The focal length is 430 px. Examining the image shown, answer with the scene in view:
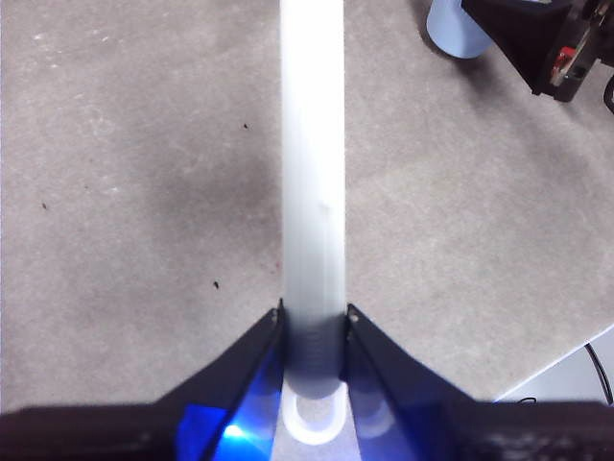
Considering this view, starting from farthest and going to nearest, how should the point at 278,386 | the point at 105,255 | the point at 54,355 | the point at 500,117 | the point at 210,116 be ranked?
the point at 500,117, the point at 210,116, the point at 105,255, the point at 54,355, the point at 278,386

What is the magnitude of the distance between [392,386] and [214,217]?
237 millimetres

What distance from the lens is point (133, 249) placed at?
0.944 feet

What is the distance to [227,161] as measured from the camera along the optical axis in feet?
1.03

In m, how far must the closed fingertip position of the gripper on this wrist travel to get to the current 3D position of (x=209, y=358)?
0.17

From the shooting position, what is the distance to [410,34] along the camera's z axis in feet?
1.23

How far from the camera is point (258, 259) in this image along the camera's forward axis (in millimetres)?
297

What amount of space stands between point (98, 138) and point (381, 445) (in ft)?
0.96

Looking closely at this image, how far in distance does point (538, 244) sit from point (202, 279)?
0.25 m

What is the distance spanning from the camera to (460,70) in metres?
0.37

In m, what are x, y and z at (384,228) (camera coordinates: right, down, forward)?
(0.051, -0.002, 0.318)

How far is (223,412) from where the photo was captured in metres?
0.07

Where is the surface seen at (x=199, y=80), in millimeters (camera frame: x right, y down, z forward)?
(-87, -115, 332)

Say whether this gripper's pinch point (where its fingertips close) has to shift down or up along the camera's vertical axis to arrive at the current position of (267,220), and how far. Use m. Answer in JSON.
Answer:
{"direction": "up", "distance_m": 0.034}

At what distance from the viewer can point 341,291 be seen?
0.12 meters

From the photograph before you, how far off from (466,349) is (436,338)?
0.85 inches

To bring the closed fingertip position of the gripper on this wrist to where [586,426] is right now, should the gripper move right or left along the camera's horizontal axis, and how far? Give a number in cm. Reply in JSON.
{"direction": "right", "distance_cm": 3.3}

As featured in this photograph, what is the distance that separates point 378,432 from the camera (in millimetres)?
91

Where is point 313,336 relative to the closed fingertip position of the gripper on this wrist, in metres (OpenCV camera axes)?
(0.000, 0.001, -0.016)

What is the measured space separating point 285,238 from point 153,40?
0.29 metres

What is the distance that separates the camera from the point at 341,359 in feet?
0.40

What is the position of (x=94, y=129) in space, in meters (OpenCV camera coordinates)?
(-0.155, -0.072, 0.309)

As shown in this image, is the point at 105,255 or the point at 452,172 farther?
the point at 452,172

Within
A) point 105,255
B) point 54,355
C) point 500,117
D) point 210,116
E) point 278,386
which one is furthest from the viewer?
point 500,117

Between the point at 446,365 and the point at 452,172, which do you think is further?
the point at 452,172

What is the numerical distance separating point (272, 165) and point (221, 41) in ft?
0.37

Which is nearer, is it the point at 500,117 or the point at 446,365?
the point at 446,365
